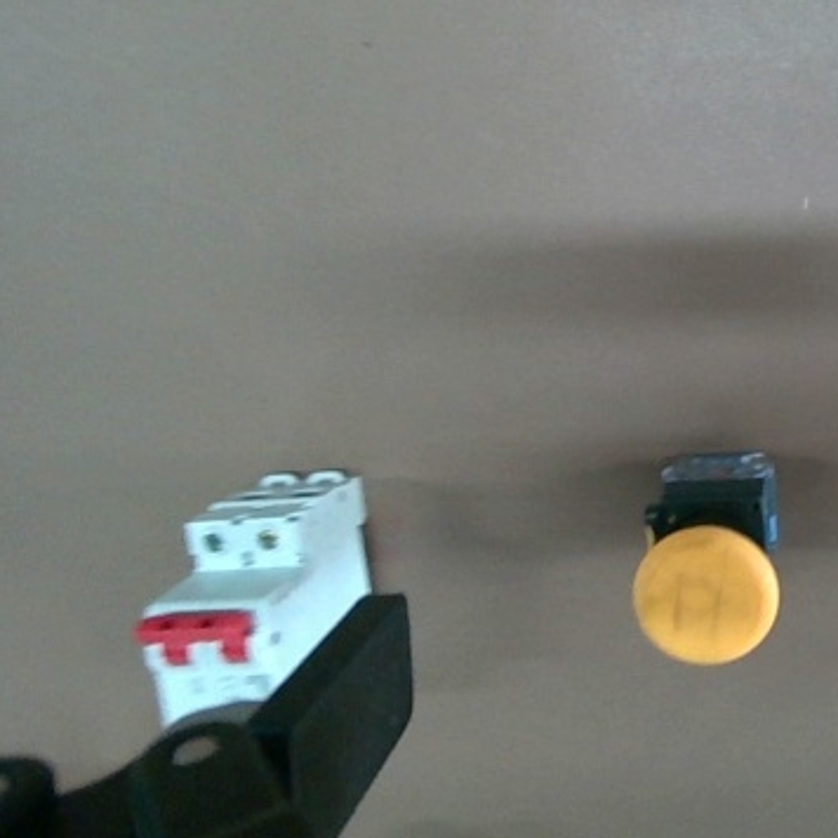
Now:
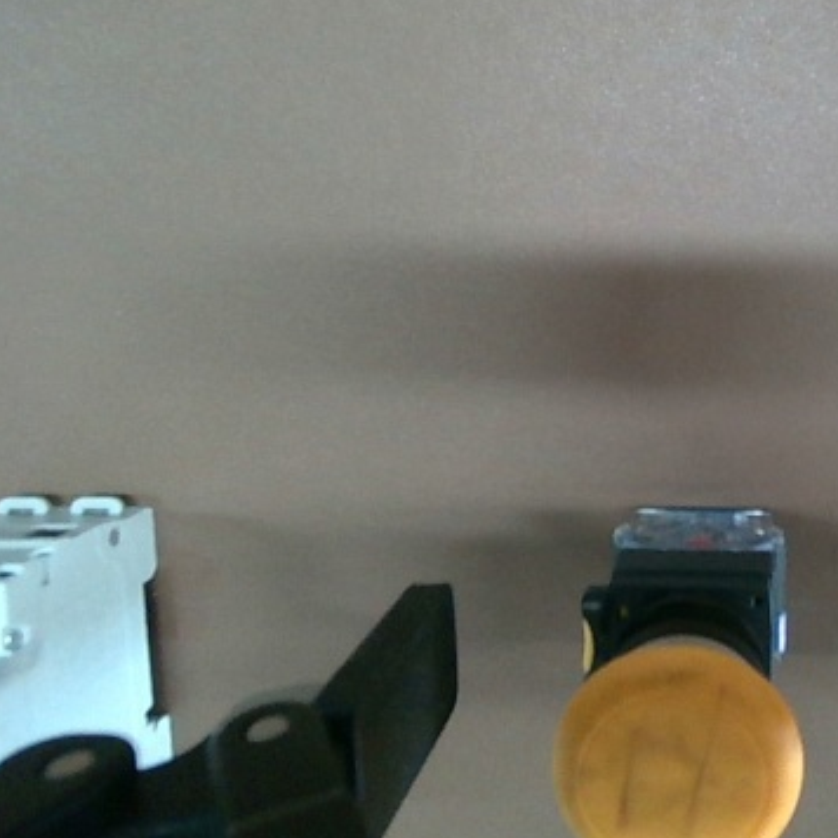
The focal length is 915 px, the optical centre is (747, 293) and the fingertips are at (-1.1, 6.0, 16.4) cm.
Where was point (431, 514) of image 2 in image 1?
[544, 469]
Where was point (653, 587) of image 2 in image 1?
[689, 503]
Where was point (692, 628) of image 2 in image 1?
[712, 522]
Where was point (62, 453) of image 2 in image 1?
[298, 438]
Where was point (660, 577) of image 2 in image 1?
[694, 497]
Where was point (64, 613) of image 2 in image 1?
[322, 544]
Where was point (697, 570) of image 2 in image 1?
[718, 492]
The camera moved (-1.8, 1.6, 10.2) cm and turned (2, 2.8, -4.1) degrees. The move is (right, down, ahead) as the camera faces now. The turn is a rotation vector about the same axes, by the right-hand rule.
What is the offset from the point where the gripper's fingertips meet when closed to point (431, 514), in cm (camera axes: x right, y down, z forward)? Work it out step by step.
In image 1: (544, 469)
Lens distortion: small
Corrected for the turn = (544, 469) rotated by (-2, -2.8, 4.1) degrees = (481, 488)
Shift in x = 481 - 431 = 50 px
Pixels from centre = 481 - 747 = -266 px
Depth = (focal length × move right - pixels from centre × move ahead) / shift = (915 × (-1.8) - (-266) × 10.2) / 50 = (-1647 - (-2713.2)) / 50 = 1066.2 / 50 = 21.3 cm
Right of the camera = (x - centre x) × depth / focal length = (431 - 747) × 21.3 / 915 = -7.4 cm
Down from the camera = (y - centre y) × depth / focal length = (514 - 293) × 21.3 / 915 = 5.1 cm
Offset = (right, down, depth) - fingertips = (-7.4, 5.1, 21.3) - (-1.1, 6.0, 16.4) = (-6.3, -0.9, 4.9) cm
Would closing now pinch that exact spot? no
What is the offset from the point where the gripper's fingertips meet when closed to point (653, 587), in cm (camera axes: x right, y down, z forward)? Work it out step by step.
In image 1: (689, 503)
Lens distortion: small
Corrected for the turn = (689, 503) rotated by (-2, -2.8, 4.1) degrees = (627, 532)
Shift in y = 532 - 587 = -55 px
Pixels from centre = 532 - 293 = 239 px
Depth = (focal length × move down - pixels from centre × move ahead) / shift = (915 × 1.6 - 239 × 10.2) / (-55) = (1464 - 2437.8) / (-55) = -973.8 / (-55) = 17.7 cm
Right of the camera = (x - centre x) × depth / focal length = (653 - 747) × 17.7 / 915 = -1.8 cm
Down from the camera = (y - centre y) × depth / focal length = (587 - 293) × 17.7 / 915 = 5.7 cm
Offset = (right, down, depth) - fingertips = (-1.8, 5.7, 17.7) - (-1.1, 6.0, 16.4) = (-0.7, -0.3, 1.3) cm
Would closing now pinch that exact spot? maybe
